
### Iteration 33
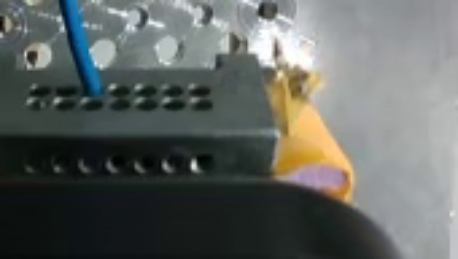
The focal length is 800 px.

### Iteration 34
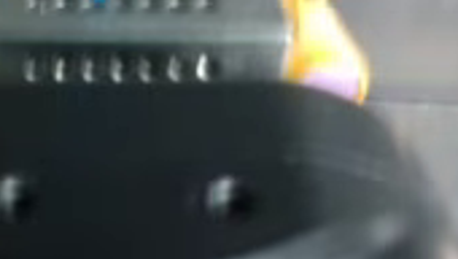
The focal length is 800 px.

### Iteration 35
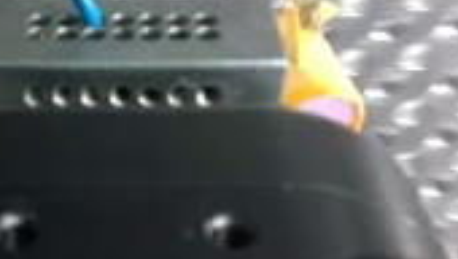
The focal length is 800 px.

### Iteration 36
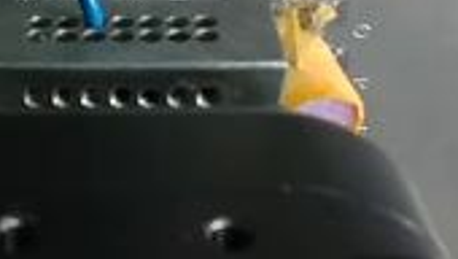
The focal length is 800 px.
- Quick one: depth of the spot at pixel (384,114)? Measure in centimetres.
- Approximately 31.0cm.
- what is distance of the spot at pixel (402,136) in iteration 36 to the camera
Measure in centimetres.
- Approximately 31.5cm.
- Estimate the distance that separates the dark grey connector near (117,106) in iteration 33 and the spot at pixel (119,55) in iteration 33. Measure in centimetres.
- Approximately 13.5cm.
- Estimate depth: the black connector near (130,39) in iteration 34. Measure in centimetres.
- Approximately 10.5cm.
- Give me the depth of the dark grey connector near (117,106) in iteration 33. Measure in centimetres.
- Approximately 11.2cm.
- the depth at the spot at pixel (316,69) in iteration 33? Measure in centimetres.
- Approximately 26.1cm.
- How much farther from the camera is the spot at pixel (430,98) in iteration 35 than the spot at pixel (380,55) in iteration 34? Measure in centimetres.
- 5.2cm.
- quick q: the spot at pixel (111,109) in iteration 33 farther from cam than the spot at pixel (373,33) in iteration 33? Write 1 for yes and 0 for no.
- 0
